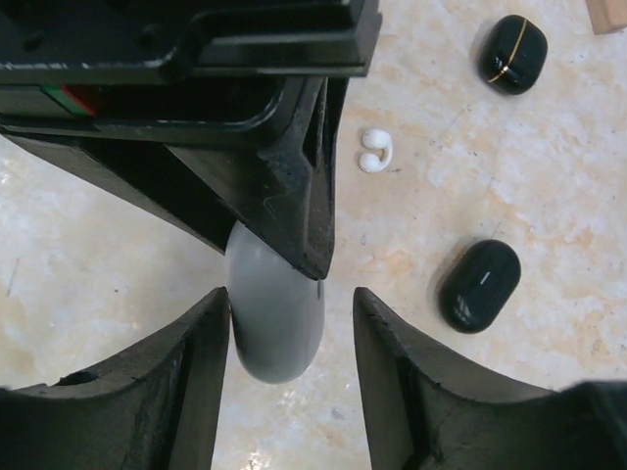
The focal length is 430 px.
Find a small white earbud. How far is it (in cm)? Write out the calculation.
Pixel: (376, 141)
Opposite edges: (373, 172), (379, 129)
Apparent span = √((379 − 373)² + (172 − 129)²) = 43 px
Physical span ≈ 2.7 cm
Depth = focal length × physical span / apparent span = 430 × 2.7 / 43 = 27.0 cm
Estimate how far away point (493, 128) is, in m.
0.31
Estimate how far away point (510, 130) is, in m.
0.31
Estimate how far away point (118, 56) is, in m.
0.05
